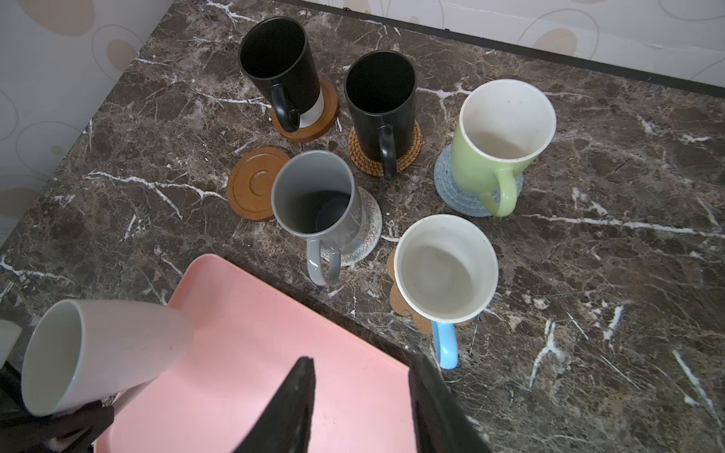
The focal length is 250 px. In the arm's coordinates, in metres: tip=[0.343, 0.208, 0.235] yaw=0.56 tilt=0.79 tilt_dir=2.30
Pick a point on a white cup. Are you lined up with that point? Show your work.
White cup: at (98, 353)
Where the gripper would land if lowered straight down: (391, 328)
Gap right in the image ≈ -0.221 m
Gap up in the image ≈ -0.008 m
Image right, in the arm's axes = (cos(yaw), sin(yaw)) = (cos(0.56), sin(0.56)) = (0.847, 0.531)
Image up, in the arm's axes = (-sin(yaw), cos(yaw)) = (-0.531, 0.847)
Move = gap right × image right + gap up × image up = -0.221 × (0.847, 0.531) + (-0.008) × (-0.531, 0.847) = (-0.183, -0.124) m
New position = tip + move = (0.343, 0.208) + (-0.183, -0.124) = (0.160, 0.084) m
Distance to move = √((-0.183)² + (-0.124)²) = 0.221 m
Lined up (within 0.02 m)? 0.221 ≥ 0.02, so no
